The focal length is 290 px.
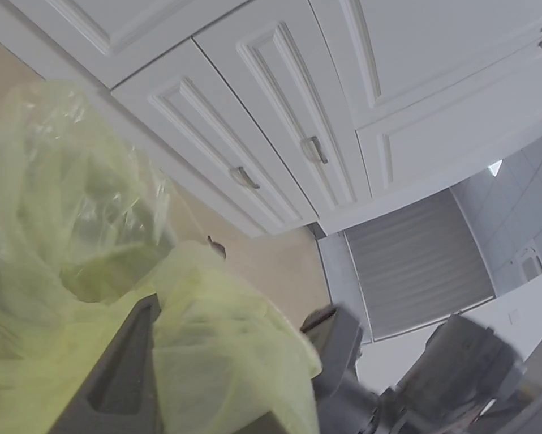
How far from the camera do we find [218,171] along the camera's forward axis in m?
0.705

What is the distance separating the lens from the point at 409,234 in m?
6.730

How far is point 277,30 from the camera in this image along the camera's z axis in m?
0.407

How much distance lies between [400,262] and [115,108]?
6979 millimetres

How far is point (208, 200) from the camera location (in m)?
0.830

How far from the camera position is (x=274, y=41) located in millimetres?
423

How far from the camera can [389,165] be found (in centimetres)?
85.2

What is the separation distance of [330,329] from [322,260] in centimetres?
267.5

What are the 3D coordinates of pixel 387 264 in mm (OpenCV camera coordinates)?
(2570, 1079, 6681)

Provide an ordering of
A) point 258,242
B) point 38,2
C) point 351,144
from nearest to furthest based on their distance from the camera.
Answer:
point 38,2
point 351,144
point 258,242

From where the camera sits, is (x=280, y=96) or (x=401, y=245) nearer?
(x=280, y=96)

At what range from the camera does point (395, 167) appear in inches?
34.23

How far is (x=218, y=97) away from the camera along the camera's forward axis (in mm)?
500

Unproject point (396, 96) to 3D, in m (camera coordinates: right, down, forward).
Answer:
(0.283, -0.240, 0.610)

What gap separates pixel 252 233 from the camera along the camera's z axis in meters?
1.092

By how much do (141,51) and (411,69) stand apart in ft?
1.713

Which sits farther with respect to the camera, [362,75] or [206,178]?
[206,178]

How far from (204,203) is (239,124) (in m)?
0.329

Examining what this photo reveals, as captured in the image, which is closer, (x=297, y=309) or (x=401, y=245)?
(x=297, y=309)

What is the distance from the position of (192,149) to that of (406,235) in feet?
22.764

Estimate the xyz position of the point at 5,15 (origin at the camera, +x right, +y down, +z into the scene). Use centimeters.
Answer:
(-37.8, -29.4, 24.3)

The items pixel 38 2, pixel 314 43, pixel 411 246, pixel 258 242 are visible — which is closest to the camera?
pixel 38 2

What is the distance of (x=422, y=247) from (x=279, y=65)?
6957 mm
